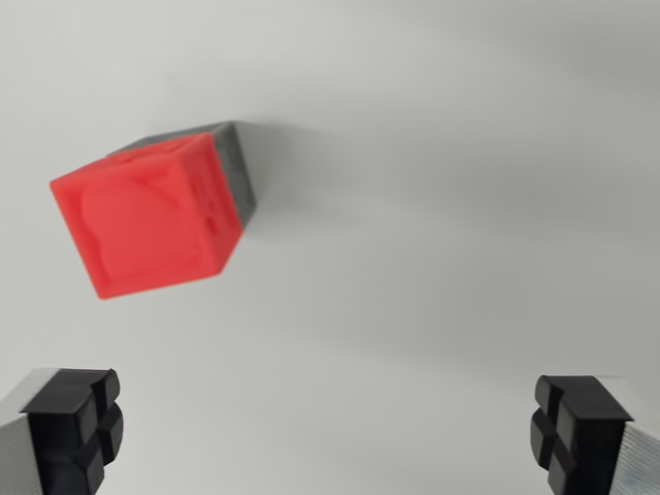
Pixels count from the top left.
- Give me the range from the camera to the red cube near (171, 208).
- 8.4 inches
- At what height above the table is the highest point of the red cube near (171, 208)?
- 4.2 inches
